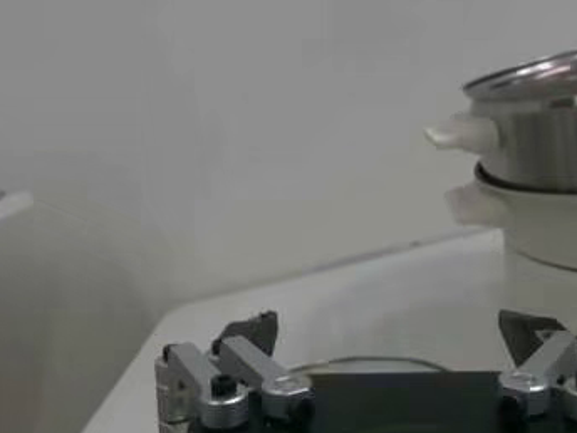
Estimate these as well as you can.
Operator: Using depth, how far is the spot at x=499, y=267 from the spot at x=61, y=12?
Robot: about 61.9 cm
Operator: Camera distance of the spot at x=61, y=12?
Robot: about 71.4 cm
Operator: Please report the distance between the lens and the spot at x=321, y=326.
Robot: about 61.1 cm
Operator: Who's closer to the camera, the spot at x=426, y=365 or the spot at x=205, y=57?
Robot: the spot at x=426, y=365
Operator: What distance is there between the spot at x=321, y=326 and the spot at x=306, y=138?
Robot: about 25.4 cm
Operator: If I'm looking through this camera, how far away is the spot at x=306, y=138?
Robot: about 73.2 cm
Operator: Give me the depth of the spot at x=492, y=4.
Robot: about 66.3 cm
